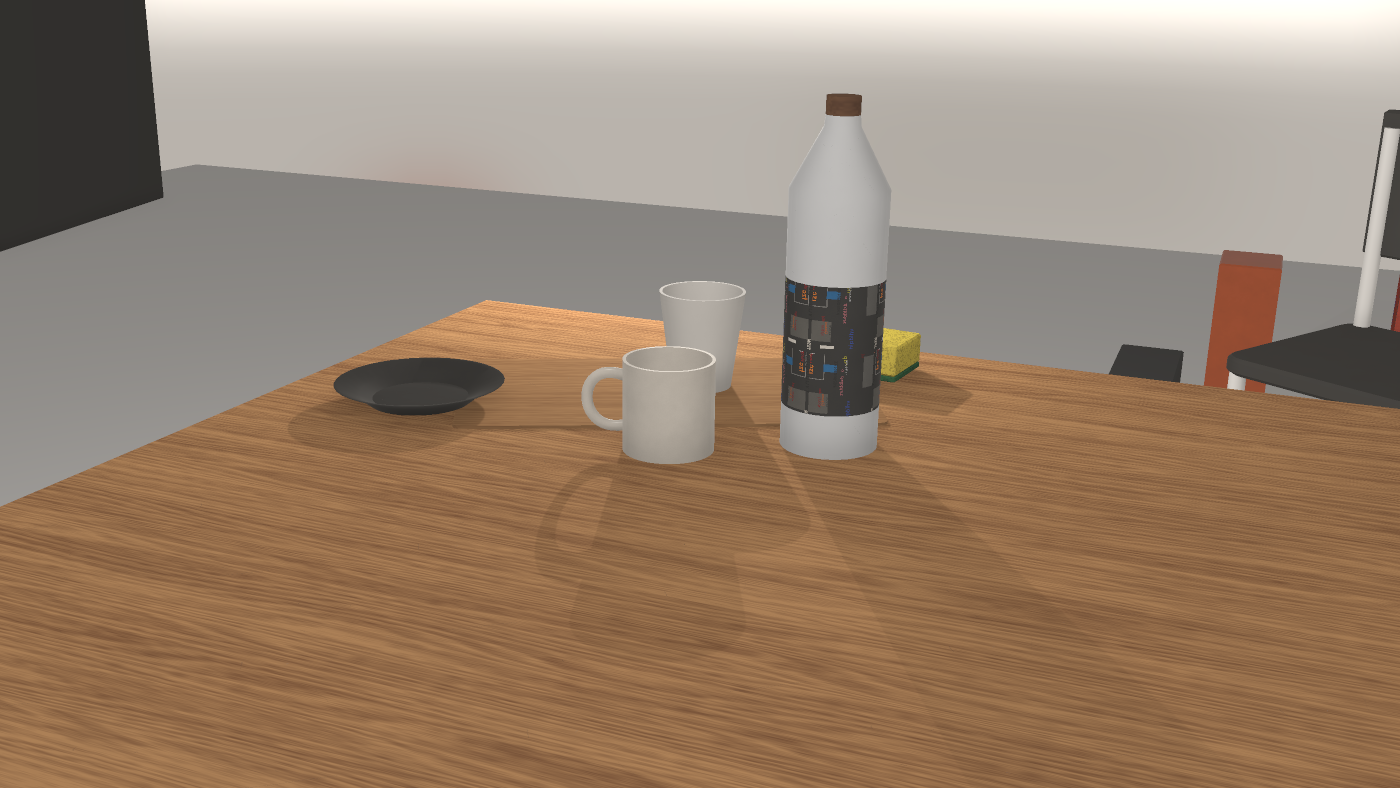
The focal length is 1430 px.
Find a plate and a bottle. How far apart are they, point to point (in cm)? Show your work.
Plate: at (419, 385), depth ≈ 142.6 cm
Bottle: at (835, 291), depth ≈ 121.6 cm
Offset in the image plane ≈ 40.1 cm
Depth offset = 142.6 - 121.6 = 21.0 cm
Distance = sqrt(offset in the image plane^2 + depth offset^2) = sqrt(40.1^2 + 21.0^2) = 45.3 cm
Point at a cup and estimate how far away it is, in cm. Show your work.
Position in the image: (705, 321)
Edge pixels: (664, 328), (737, 340)
Apparent size = sqrt((737 - 664)^2 + (340 - 328)^2) = 74 px
Actual size ≈ 7.3 cm
Depth = focal length * actual size / apparent size = 1430 * 7.3 / 74 = 141.1 cm
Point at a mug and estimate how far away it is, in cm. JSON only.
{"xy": [661, 404], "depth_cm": 122.8}
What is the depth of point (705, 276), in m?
5.00
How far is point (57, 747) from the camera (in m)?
0.80
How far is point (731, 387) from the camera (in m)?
1.45
